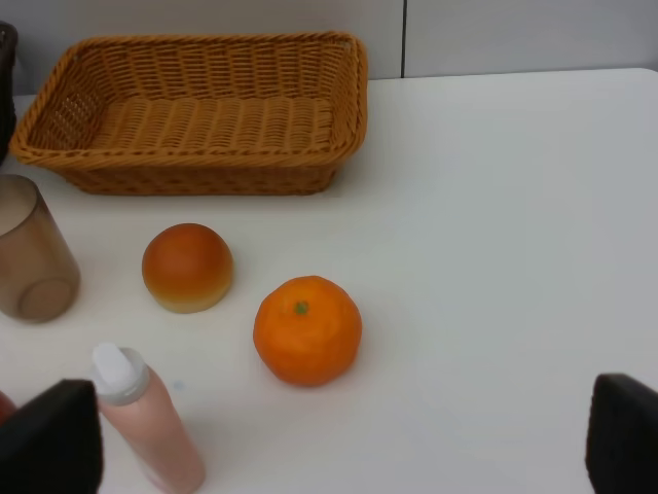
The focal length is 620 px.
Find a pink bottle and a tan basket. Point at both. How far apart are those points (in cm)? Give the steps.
Pink bottle: pixel (149, 426), depth: about 32.5 cm
Tan basket: pixel (196, 103), depth: about 65.2 cm
Gap in the image plane: about 24.6 cm
Depth gap = 65.2 - 32.5 = 32.7 cm
Distance = sqrt(gap in the image plane^2 + depth gap^2) = sqrt(24.6^2 + 32.7^2) = 40.9 cm
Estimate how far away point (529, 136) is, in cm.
60.7
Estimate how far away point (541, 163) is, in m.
0.58
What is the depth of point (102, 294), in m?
0.49
